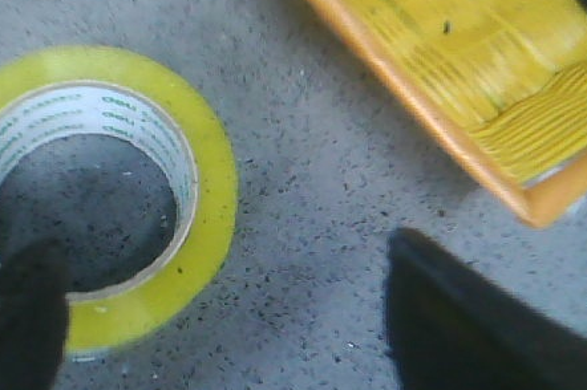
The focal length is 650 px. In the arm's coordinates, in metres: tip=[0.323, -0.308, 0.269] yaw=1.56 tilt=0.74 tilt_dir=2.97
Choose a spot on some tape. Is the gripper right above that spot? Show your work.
Tape: pixel (63, 90)
Spot straight below the gripper: (149, 346)
Gap right in the picture ≈ -0.042 m
Gap up in the picture ≈ 0.089 m
Picture right, in the arm's axes = (cos(yaw), sin(yaw)) = (cos(1.56), sin(1.56)) = (0.011, 1.000)
Picture up, in the arm's axes = (-sin(yaw), cos(yaw)) = (-1.000, 0.011)
Move = gap right · picture right + gap up · picture up = -0.042 · (0.011, 1.000) + 0.089 · (-1.000, 0.011) = (-0.089, -0.041) m
Target = tip + move = (0.323, -0.308) + (-0.089, -0.041) = (0.234, -0.349) m
Distance to move = √((-0.089)² + (-0.041)²) = 0.098 m
Lined up (within 0.02 m)? 0.098 ≥ 0.02, so no
